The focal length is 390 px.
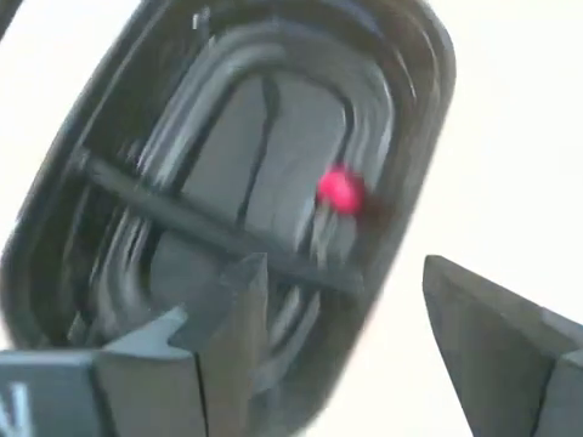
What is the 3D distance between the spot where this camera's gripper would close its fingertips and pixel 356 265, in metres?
0.071

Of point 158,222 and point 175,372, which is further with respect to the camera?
point 158,222

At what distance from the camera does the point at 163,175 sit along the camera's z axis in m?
0.209

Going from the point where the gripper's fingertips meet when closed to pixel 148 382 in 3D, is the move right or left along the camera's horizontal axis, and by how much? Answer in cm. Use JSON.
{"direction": "left", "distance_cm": 3.4}

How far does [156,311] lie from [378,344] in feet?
0.377

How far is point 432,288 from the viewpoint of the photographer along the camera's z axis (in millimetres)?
96

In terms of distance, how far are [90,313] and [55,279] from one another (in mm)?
23

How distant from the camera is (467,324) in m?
0.080

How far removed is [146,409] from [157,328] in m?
0.020

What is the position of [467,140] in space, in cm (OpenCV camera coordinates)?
(9.9, -4.4, 21.8)

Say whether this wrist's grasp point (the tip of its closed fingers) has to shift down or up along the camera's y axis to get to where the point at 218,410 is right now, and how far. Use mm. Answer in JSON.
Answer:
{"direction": "down", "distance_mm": 19}

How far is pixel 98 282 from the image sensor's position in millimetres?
189

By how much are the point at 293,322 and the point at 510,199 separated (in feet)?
0.445

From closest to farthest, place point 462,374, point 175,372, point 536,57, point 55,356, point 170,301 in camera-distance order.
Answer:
point 55,356 → point 175,372 → point 462,374 → point 170,301 → point 536,57

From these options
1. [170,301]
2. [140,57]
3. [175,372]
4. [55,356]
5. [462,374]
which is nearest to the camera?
[55,356]

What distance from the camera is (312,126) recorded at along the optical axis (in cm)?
21.9

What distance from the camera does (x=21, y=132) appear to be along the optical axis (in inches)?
9.13

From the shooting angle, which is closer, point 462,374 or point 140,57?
point 462,374

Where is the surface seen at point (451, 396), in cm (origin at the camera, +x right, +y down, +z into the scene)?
(8.1, 9.1, 19.6)

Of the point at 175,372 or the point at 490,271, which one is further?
the point at 490,271

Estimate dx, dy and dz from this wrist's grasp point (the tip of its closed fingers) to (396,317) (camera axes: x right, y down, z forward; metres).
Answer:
(0.040, 0.033, 0.095)

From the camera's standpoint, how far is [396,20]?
0.629 ft

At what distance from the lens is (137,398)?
0.048 m

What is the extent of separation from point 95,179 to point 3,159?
9.5 centimetres

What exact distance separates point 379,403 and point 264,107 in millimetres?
169

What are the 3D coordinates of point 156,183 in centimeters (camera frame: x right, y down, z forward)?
(-7.0, -1.8, 20.7)

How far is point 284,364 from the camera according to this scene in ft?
0.628
